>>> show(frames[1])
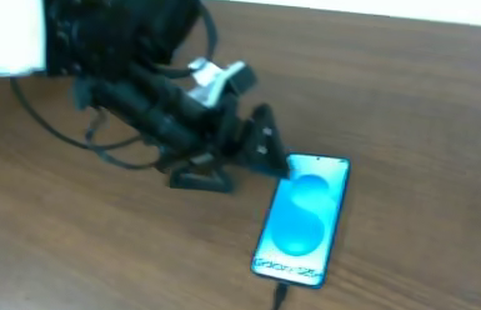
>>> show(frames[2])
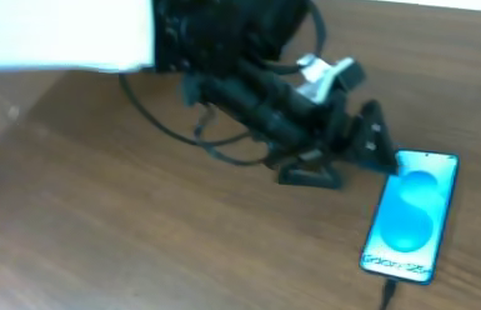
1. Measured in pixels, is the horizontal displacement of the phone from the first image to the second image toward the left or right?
Right.
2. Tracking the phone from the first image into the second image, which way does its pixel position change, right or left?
Right.
